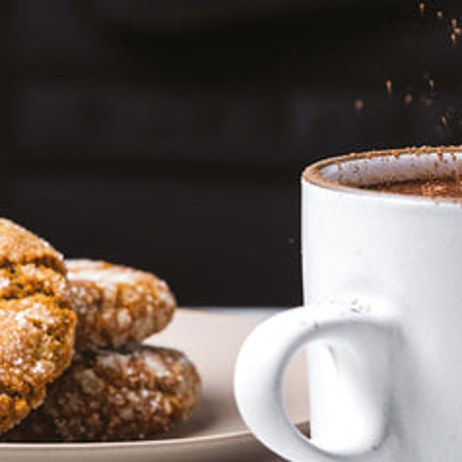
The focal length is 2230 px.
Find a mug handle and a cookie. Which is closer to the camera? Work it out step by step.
Mug handle: at (338, 379), depth: about 48.9 cm
Cookie: at (115, 396), depth: about 60.1 cm
Comparison: 48.9 < 60.1
Closer to the camera: mug handle
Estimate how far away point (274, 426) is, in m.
0.472
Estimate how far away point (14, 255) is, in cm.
58.2
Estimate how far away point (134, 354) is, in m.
0.622
